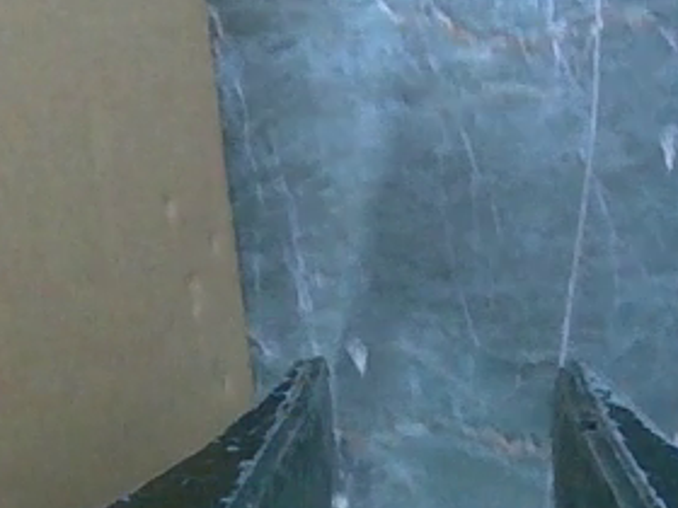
Find the distance between the point at (437, 158) and the camera. Spell it out. Sixteen centimetres
Find the distance between the point at (296, 289) and the camera. Spell it out. Seventeen centimetres
Find the distance between the point at (579, 127) and the camera. Spell it out. Fifteen centimetres
